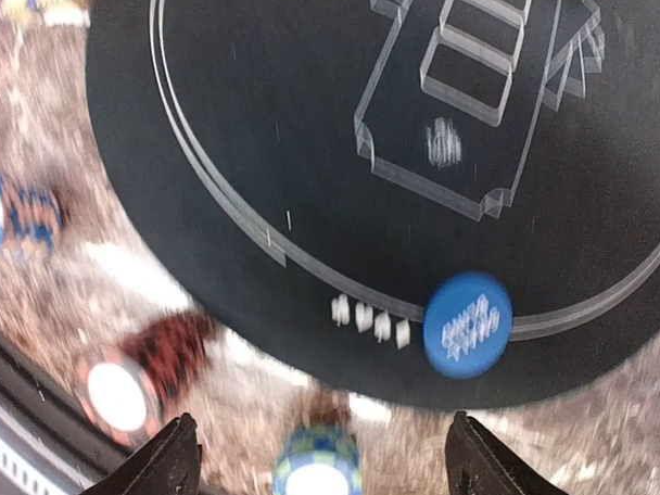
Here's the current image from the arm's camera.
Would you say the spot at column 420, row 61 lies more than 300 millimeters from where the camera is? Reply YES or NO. NO
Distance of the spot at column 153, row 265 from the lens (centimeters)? The camera is 17.3 centimeters from the spot at column 153, row 265.
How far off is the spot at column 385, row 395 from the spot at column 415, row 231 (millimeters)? The distance is about 83 millimeters.
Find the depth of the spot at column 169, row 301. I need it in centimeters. Looks like 17.4 centimeters.
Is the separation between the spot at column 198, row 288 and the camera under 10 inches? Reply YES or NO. YES
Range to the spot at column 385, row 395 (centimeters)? 17.6 centimeters from the camera.
